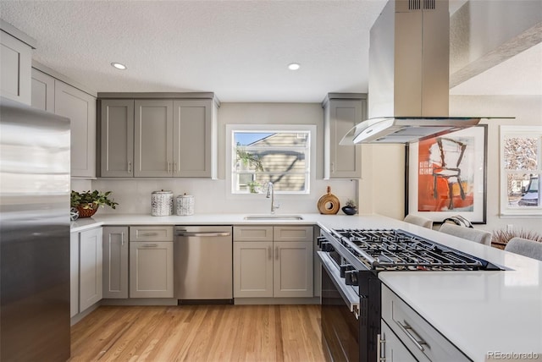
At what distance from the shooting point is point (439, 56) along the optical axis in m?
1.60

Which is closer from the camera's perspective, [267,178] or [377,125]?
[377,125]

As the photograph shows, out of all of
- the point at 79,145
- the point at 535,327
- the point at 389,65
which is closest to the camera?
the point at 535,327

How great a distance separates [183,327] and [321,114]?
2836 mm

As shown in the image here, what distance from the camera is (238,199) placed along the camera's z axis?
3.59m

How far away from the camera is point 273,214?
11.4 ft

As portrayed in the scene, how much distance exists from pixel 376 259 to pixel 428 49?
1242mm

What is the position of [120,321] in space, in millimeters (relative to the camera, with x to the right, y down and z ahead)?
(-1421, 1333, 2605)

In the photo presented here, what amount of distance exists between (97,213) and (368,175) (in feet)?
11.1

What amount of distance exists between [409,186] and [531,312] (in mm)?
2698

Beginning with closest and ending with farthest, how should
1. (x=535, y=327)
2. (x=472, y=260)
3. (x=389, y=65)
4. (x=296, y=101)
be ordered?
(x=535, y=327), (x=472, y=260), (x=389, y=65), (x=296, y=101)

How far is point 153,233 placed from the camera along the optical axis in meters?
2.90

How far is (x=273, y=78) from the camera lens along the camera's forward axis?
272 cm

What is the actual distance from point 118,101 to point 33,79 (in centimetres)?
92

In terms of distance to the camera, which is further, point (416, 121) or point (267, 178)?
point (267, 178)

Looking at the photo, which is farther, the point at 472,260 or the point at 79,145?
the point at 79,145

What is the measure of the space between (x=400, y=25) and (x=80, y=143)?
312 centimetres

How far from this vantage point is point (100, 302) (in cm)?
294

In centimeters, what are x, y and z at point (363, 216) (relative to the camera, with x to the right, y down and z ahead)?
(107, 42, 319)

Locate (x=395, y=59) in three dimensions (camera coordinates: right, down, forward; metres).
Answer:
(0.72, -0.70, 1.60)

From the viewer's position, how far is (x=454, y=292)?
0.96 metres

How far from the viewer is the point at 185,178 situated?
11.0 feet

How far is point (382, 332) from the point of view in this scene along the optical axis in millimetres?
1147
